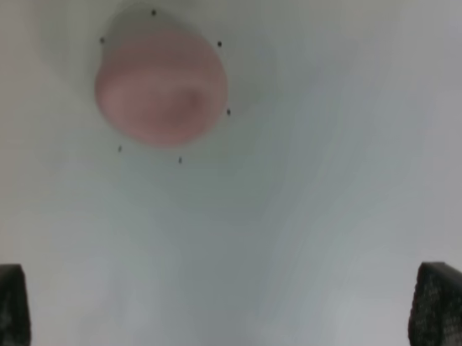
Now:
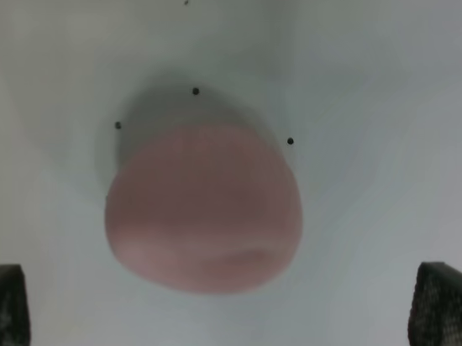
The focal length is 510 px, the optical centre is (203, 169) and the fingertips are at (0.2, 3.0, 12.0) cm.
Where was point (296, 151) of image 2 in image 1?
[224, 50]
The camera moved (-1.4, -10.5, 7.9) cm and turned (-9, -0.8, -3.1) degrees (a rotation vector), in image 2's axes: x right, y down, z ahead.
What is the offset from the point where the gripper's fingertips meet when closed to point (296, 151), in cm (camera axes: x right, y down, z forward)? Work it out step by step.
Same point in image 1: (224, 50)
Lens distortion: small
Without the rotation = (224, 50) rotated by (9, 0.8, 3.1) degrees = (241, -37)
Parallax in y = -37 - 151 = -188 px
Pixels from centre = -37 - 169 = -206 px
Depth = (focal length · move down - pixels from centre · move ahead) / parallax = (510 · (-10.5) - (-206) · 7.9) / (-188) = (-5355 - (-1627.4)) / (-188) = -3727.6 / (-188) = 19.8 cm
Right of the camera = (x - centre x) · depth / focal length = (296 - 203) · 19.8 / 510 = 3.6 cm
Down from the camera = (y - centre y) · depth / focal length = (151 - 169) · 19.8 / 510 = -0.7 cm
From the fingertips = (right, down, depth) - fingertips = (3.6, -0.7, 19.8) - (0.2, 3.0, 12.0) = (3.4, -3.7, 7.8) cm
Would closing now pinch that exact spot? no
